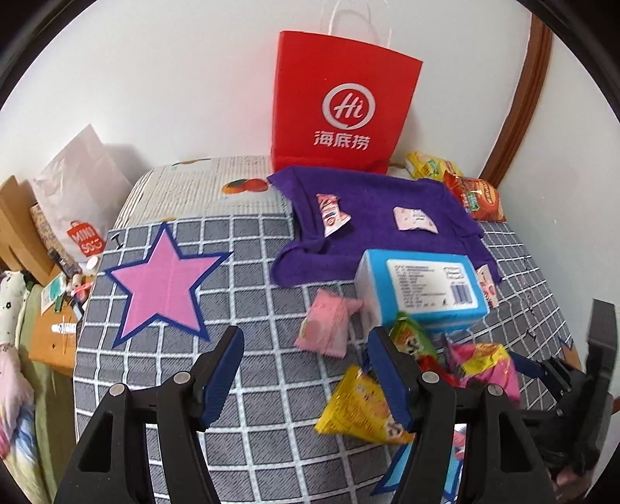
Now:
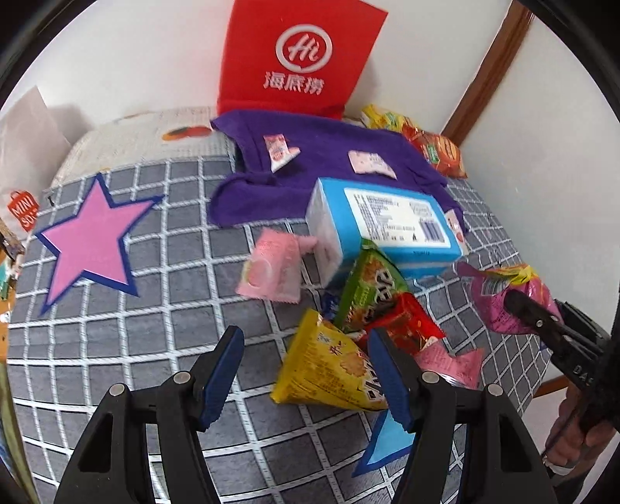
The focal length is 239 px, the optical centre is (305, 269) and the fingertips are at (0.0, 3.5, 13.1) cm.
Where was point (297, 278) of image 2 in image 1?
[344, 337]
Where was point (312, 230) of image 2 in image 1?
[359, 292]
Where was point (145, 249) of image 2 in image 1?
[215, 302]
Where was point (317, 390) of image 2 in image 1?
[351, 426]
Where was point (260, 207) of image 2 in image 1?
[315, 270]
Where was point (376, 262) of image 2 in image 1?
[408, 330]
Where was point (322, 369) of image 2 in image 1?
[357, 411]
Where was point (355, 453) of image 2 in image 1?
[375, 476]
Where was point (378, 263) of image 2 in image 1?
[410, 331]
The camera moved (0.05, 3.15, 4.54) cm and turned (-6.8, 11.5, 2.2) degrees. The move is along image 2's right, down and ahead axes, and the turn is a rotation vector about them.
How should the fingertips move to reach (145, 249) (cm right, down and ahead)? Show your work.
Match in image 1: (215, 302)
Lens distortion: too large to triangulate
Depth ≈ 18.8 cm
Right of the camera ≈ -15.1 cm
Down from the camera ≈ -1.9 cm
Offset = (right, down, depth) − fingertips = (-15.1, -1.9, 18.8) − (0.0, 3.5, 13.1) = (-15.1, -5.4, 5.7) cm
If I closed now, would that point be between the fingertips? no
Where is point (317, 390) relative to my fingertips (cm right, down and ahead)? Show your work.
Match in image 1: (351, 426)
Lens distortion: too large to triangulate
Depth ≈ 13.6 cm
Right of the camera ≈ 0.8 cm
Down from the camera ≈ 7.6 cm
Offset = (right, down, depth) − fingertips = (0.8, 7.6, 13.6) − (0.0, 3.5, 13.1) = (0.8, 4.1, 0.5) cm
If I closed now, would that point be between the fingertips? no
